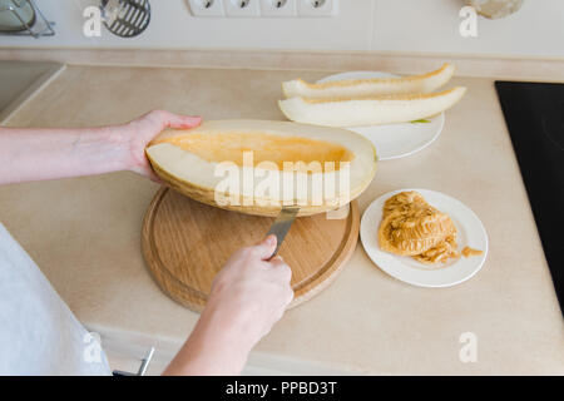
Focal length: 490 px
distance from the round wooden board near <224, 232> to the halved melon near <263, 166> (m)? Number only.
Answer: 0.106
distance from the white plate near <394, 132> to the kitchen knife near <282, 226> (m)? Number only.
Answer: 0.299
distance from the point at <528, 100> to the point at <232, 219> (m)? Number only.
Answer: 0.543
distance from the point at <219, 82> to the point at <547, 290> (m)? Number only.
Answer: 0.667
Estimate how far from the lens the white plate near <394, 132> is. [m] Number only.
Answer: 0.796
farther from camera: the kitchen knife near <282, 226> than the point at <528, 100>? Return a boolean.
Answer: False
